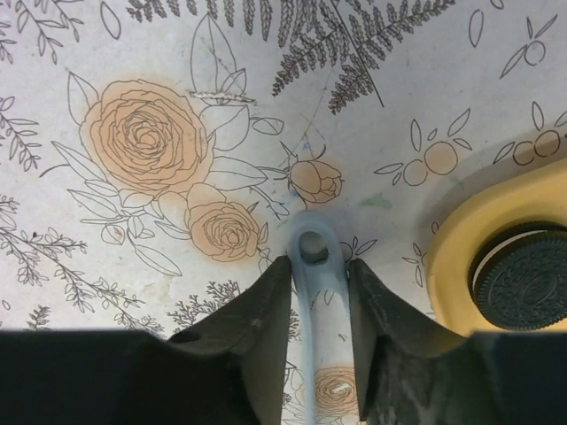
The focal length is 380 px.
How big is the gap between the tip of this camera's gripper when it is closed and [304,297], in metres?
0.020

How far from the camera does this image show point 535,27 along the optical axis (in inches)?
4.19

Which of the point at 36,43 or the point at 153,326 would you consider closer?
the point at 36,43

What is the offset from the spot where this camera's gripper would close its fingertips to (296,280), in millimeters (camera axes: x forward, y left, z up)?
(7, 9, -7)

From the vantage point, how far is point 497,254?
13.1 cm

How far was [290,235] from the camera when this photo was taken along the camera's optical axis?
0.146 m

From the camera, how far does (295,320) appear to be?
0.550ft

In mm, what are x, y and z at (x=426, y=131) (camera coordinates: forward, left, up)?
(124, -48, 27)

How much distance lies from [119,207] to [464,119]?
124 mm

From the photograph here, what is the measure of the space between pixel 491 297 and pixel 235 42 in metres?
0.126

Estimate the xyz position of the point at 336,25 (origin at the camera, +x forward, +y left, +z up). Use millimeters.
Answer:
(111, -16, 54)

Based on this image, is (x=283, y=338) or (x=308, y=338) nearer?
(x=283, y=338)

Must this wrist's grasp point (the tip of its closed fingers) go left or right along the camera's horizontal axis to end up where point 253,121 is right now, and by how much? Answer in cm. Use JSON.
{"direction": "left", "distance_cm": 2.4}

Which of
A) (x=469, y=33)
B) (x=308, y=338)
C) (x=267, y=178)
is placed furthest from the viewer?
(x=308, y=338)

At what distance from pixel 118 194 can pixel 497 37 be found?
0.441 ft

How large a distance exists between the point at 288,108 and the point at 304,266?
2.42 inches

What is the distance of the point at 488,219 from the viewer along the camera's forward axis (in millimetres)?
134

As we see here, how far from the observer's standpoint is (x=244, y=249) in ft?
0.493

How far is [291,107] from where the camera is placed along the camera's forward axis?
123mm

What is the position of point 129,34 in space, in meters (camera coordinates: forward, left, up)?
(0.116, 0.044, 0.051)

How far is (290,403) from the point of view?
195mm

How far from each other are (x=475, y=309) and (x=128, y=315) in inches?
5.81

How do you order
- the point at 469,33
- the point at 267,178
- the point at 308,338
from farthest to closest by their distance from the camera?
the point at 308,338
the point at 267,178
the point at 469,33

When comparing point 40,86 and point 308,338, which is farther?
point 308,338

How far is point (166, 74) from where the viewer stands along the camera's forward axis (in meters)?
0.121

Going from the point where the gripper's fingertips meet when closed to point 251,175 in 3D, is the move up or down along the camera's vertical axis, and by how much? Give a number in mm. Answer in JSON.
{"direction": "up", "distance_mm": 33}

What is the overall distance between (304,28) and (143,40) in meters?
0.047
